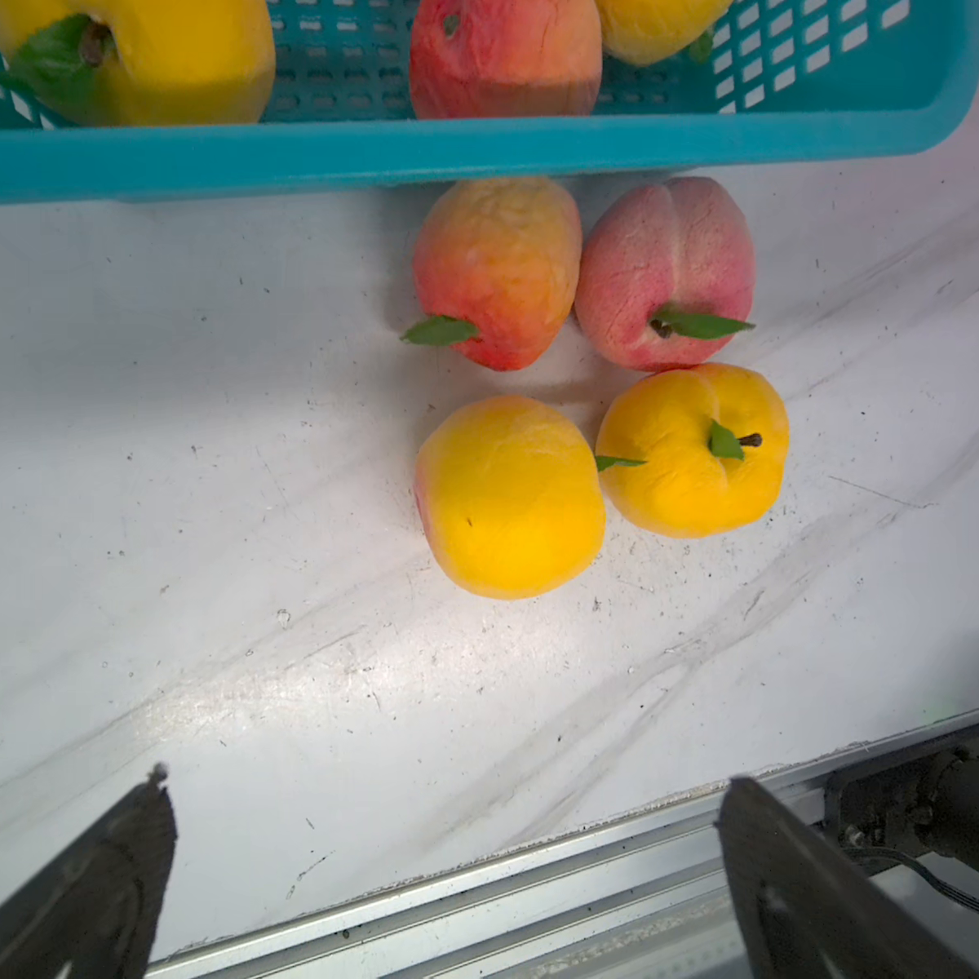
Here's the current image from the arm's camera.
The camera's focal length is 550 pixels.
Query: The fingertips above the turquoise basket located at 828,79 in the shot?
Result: No.
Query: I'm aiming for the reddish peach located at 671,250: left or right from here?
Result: Pretty sure it's right.
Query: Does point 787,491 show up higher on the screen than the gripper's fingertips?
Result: Yes.
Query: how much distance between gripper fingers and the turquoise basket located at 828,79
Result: That's about 29.9 cm.
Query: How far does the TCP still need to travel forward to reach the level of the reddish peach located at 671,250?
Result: 16.4 cm ahead.
